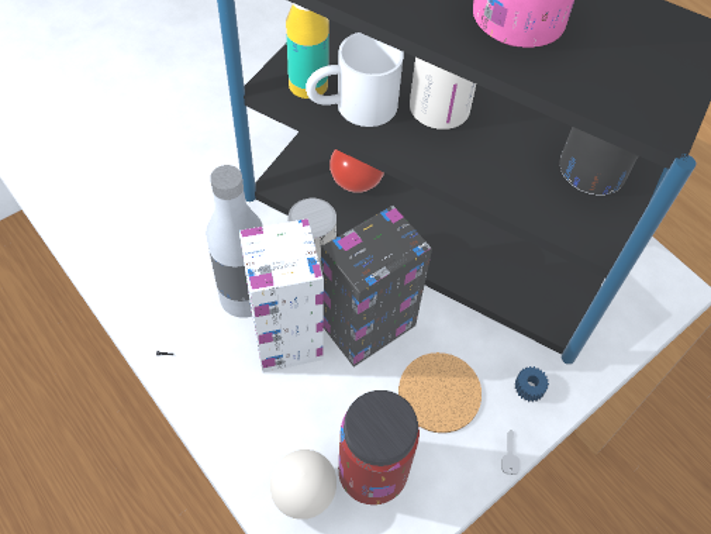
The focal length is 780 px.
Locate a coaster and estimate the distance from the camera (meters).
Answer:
[441, 392], 0.892 meters

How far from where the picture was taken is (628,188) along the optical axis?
817mm

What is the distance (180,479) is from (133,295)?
71.2 cm

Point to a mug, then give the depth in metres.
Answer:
(358, 89), 0.803 metres

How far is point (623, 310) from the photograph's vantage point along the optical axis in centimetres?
95.9

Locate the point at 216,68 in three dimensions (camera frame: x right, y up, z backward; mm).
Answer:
(-205, 293, -1151)

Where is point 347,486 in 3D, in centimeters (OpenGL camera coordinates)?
(-0.8, -22.3, -81.3)

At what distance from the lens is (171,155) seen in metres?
1.06

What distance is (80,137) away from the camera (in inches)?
42.24

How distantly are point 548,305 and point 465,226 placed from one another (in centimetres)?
14.8

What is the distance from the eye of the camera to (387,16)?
68.3 centimetres

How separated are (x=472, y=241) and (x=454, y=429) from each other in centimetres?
24.5

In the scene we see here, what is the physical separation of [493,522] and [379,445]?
2.955 ft

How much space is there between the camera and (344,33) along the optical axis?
925mm

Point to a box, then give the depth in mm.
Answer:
[373, 283], 768 mm

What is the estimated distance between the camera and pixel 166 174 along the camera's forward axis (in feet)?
3.43

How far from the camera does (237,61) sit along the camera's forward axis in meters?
0.82
